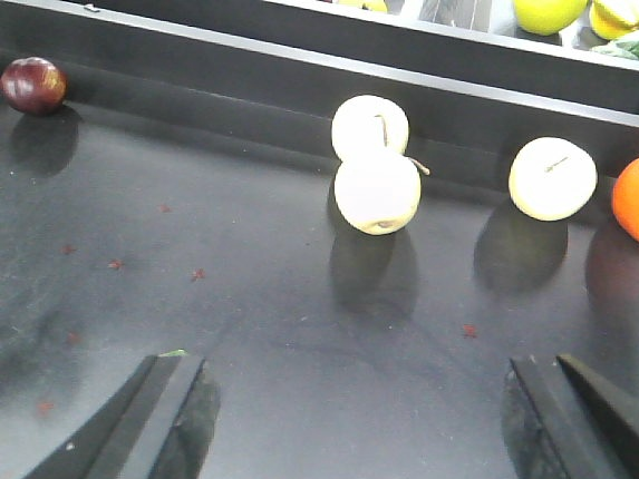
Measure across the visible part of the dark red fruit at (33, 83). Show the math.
Physical size: about 6.1 cm
Edge pixels: (33, 57), (33, 114)
Apparent size = 114 - 57 = 57 px
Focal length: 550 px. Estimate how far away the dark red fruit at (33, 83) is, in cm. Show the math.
Distance from the camera = focal length * physical size / apparent size = 550 * 6.1 / 57 = 58.9 cm
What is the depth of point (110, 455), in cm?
8.0
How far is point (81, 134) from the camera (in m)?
0.612
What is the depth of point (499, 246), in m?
0.551
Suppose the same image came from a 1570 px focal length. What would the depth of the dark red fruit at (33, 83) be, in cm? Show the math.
Distance from the camera = focal length * physical size / apparent size = 1570 * 6.1 / 57 = 168.0 cm
